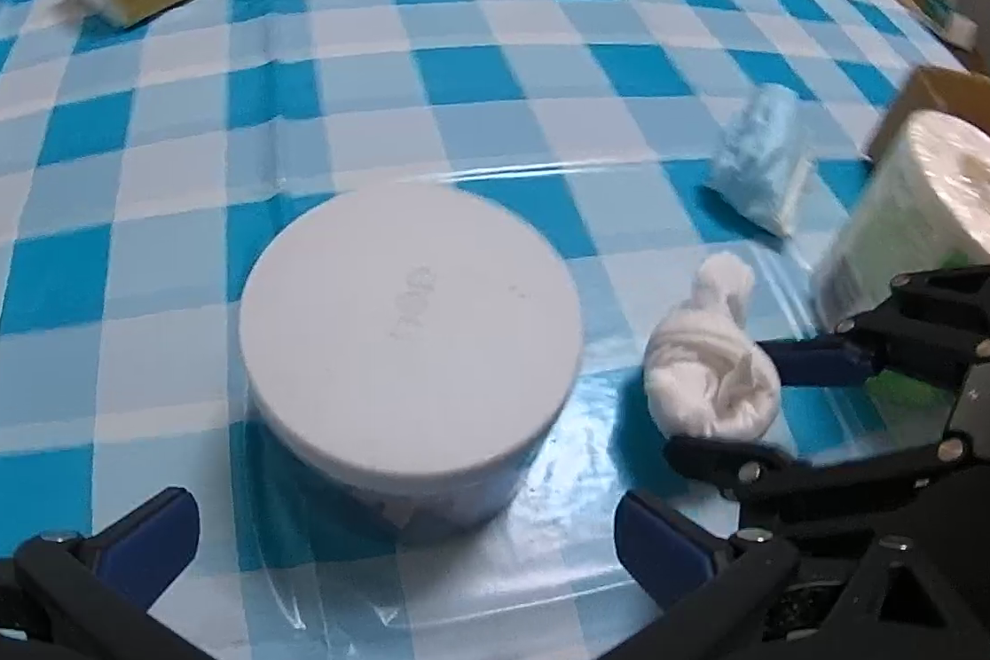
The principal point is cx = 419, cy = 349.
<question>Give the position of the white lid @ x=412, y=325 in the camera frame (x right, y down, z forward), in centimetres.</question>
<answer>(0.1, -0.4, 18.4)</answer>
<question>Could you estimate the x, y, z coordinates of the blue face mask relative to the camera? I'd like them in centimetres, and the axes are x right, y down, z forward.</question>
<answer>(17.5, -8.6, 28.5)</answer>
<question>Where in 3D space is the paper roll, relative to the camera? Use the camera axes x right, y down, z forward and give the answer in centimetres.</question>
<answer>(20.4, -5.3, 18.5)</answer>
